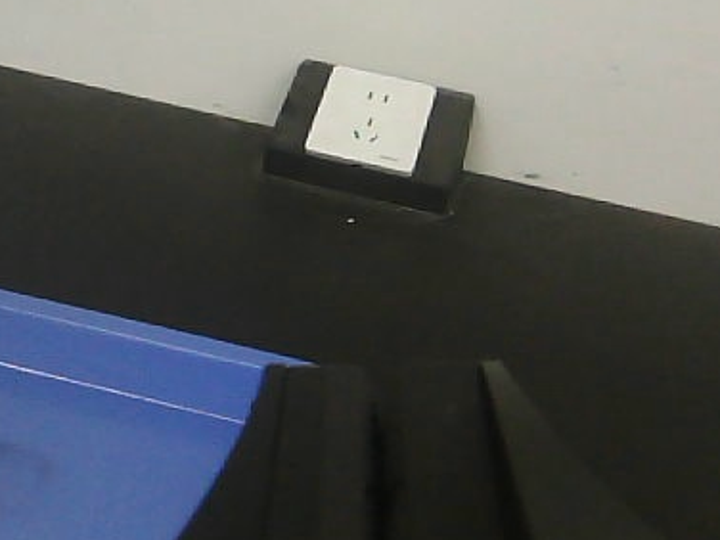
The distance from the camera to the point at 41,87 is eighty-one centimetres.
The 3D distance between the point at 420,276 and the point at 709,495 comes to twenty-two centimetres.
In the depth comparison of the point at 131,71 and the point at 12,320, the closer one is the point at 12,320.
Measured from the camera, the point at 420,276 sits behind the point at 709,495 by fourteen centimetres.
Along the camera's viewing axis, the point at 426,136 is seventy-two centimetres out.
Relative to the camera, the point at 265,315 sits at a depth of fifty-seven centimetres.
